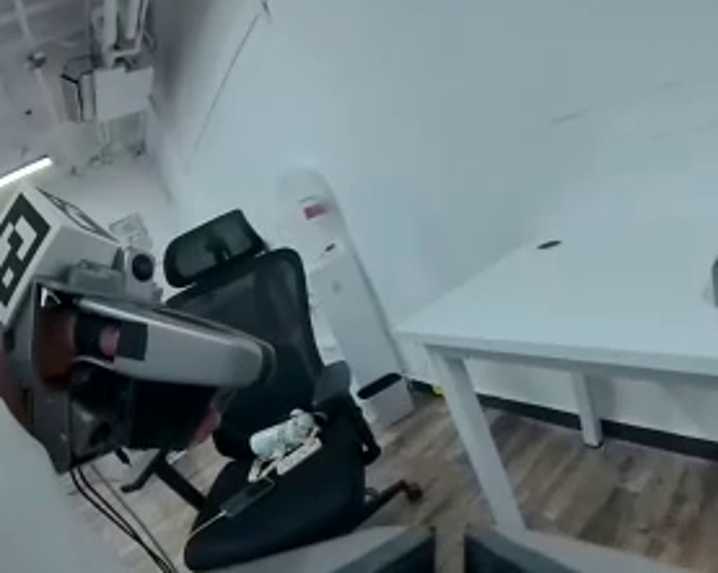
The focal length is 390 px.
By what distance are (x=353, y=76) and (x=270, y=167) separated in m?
0.960

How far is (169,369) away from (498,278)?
75.7cm

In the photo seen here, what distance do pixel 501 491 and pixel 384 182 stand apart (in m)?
1.168

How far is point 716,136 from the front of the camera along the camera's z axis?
1.894ft

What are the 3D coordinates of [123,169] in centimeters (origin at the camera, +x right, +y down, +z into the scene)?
(-275.0, -137.3, 437.9)

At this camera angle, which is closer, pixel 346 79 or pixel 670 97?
pixel 670 97

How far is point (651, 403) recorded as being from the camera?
901 millimetres

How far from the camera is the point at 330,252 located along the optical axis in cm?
188.2

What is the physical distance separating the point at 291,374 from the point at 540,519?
86.0 centimetres

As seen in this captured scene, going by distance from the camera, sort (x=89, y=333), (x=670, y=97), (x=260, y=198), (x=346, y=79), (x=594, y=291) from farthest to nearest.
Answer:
(x=260, y=198), (x=346, y=79), (x=670, y=97), (x=594, y=291), (x=89, y=333)

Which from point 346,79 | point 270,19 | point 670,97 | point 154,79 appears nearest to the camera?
point 670,97

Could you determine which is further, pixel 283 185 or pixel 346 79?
pixel 283 185

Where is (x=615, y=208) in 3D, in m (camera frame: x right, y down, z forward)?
(0.616, -0.209, 0.828)

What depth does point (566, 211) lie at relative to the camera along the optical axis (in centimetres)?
94.7

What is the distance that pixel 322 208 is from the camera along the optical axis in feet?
6.081

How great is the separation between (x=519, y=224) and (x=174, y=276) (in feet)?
3.478

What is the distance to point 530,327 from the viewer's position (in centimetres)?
54.1

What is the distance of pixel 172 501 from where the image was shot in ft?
6.459

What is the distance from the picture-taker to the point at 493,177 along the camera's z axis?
1106mm

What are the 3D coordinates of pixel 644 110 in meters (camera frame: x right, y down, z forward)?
(0.599, -0.412, 0.690)

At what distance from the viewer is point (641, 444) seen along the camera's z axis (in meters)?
0.964

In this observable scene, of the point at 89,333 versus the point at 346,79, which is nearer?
the point at 89,333

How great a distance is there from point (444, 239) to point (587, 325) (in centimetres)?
94.2
